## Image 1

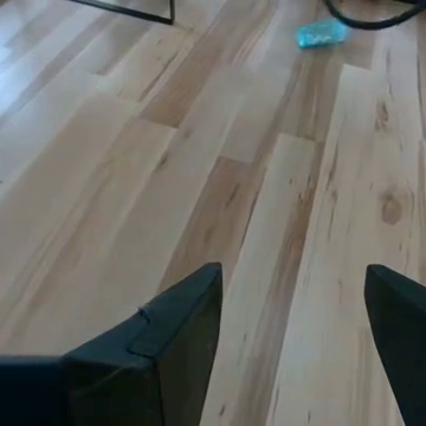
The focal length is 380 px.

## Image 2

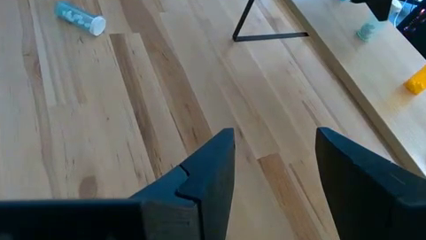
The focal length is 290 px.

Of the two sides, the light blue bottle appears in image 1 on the right.
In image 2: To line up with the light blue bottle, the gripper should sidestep left.
